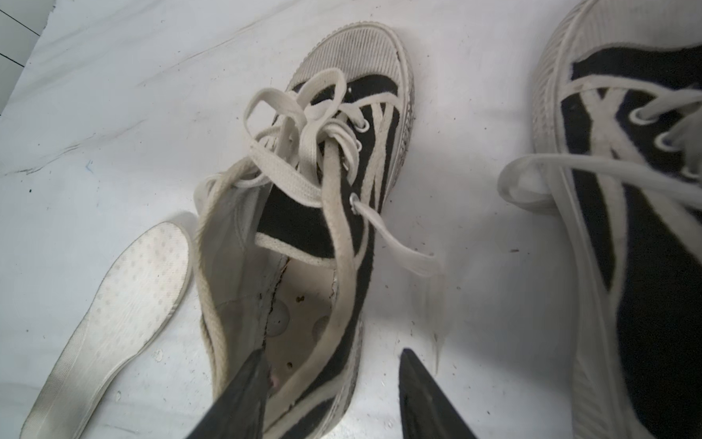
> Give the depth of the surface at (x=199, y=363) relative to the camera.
19.3 centimeters
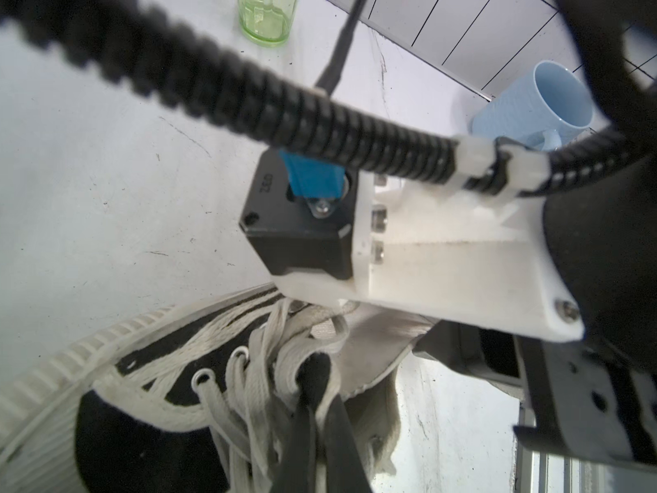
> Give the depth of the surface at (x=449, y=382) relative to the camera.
26.9 centimeters
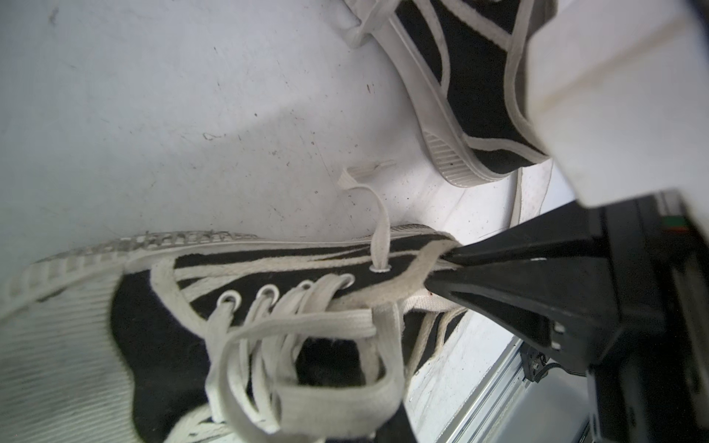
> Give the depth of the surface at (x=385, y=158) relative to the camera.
18.4 centimeters
